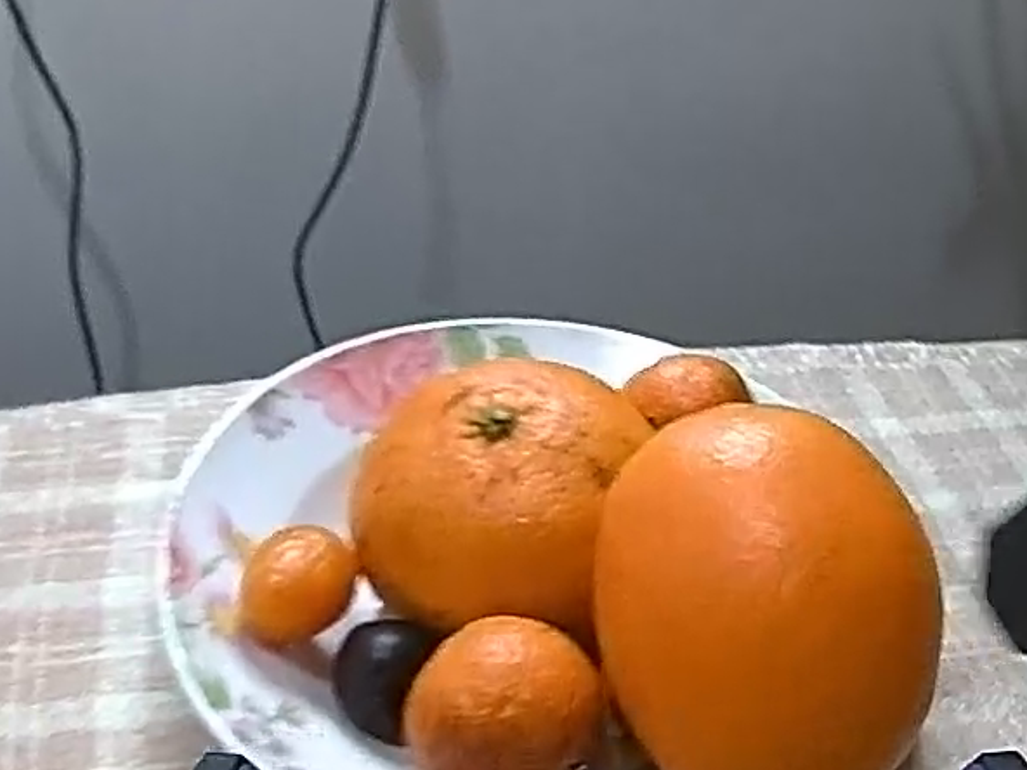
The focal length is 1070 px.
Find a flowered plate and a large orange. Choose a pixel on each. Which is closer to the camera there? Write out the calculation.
Flowered plate: at (281, 453), depth ≈ 25.9 cm
Large orange: at (764, 562), depth ≈ 17.3 cm
Compare the depths: 17.3 < 25.9
Closer: large orange
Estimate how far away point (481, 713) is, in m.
0.184
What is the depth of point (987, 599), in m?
0.117
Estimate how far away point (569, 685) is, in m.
0.192
